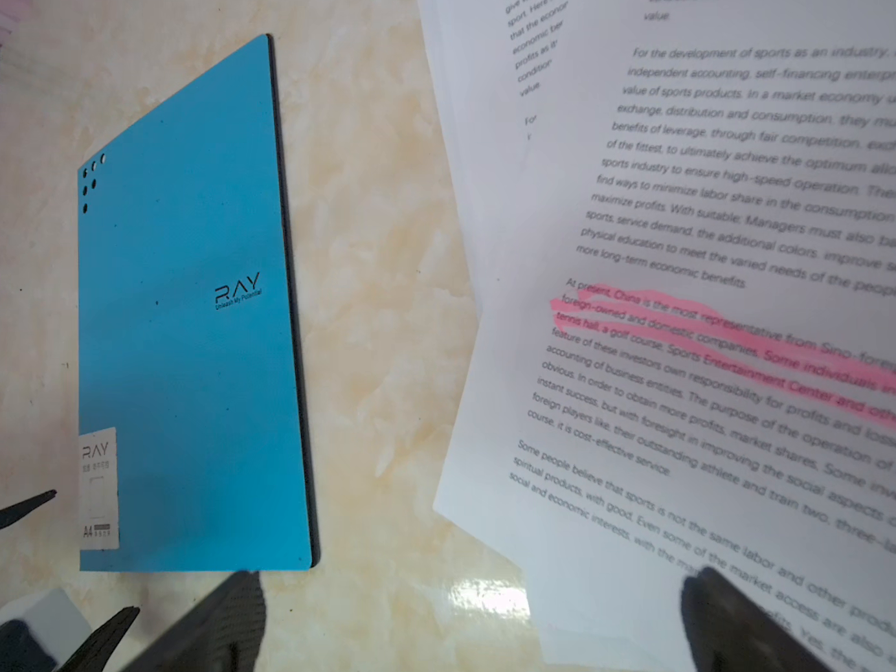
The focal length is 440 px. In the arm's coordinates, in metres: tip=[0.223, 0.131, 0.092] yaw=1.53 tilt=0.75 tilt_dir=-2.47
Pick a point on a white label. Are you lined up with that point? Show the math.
White label: at (96, 446)
Going straight down, the gripper lands at: (579, 502)
Gap right in the image ≈ -0.373 m
Gap up in the image ≈ -0.004 m
Image right, in the arm's axes = (cos(yaw), sin(yaw)) = (cos(1.53), sin(1.53)) = (0.041, 0.999)
Image up, in the arm's axes = (-sin(yaw), cos(yaw)) = (-0.999, 0.041)
Move = gap right · image right + gap up · image up = -0.373 · (0.041, 0.999) + (-0.004) · (-0.999, 0.041) = (-0.011, -0.373) m
Goal = tip + move = (0.223, 0.131) + (-0.011, -0.373) = (0.212, -0.242) m
Length of the move = √((-0.011)² + (-0.373)²) = 0.373 m
Lined up (within 0.02 m)? 0.373 ≥ 0.02, so no
